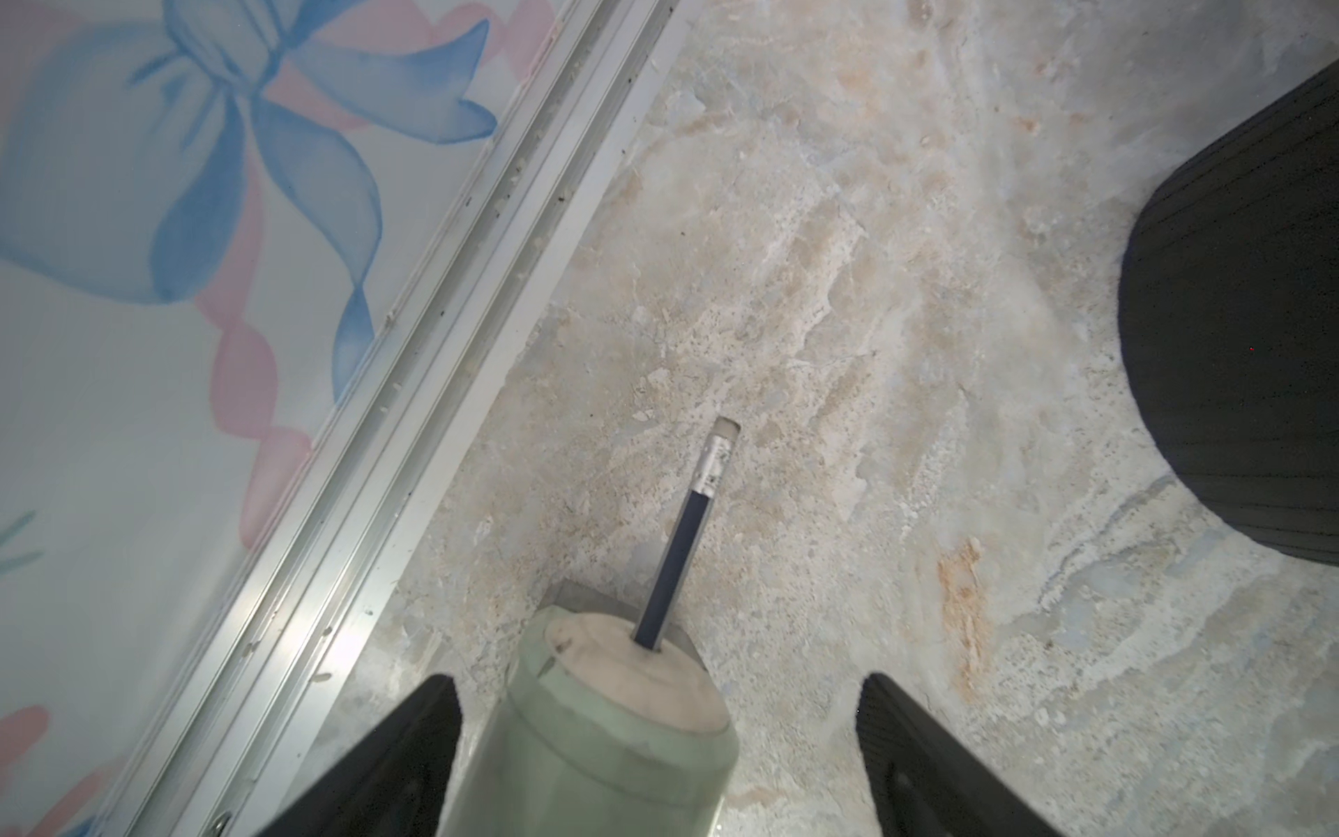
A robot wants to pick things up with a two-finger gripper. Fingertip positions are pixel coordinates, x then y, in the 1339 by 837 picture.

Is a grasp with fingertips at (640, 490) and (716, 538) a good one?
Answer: Yes

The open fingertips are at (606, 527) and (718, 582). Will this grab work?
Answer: Yes

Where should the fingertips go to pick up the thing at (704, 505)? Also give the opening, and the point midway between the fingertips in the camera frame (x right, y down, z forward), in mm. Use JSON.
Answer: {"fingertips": [[633, 494], [723, 540]], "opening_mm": 30, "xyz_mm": [6, 27, 145]}

